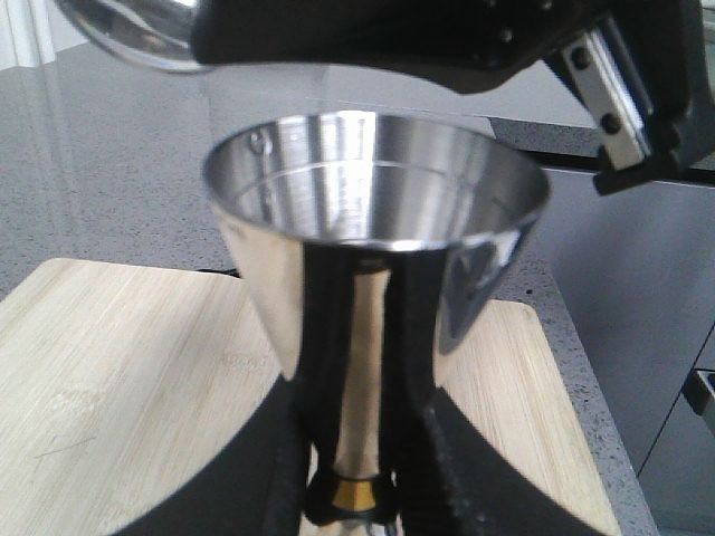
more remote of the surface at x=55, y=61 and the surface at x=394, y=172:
surface at x=55, y=61
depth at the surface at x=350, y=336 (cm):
7
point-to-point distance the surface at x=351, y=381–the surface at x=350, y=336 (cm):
1
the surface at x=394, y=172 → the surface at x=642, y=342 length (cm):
90
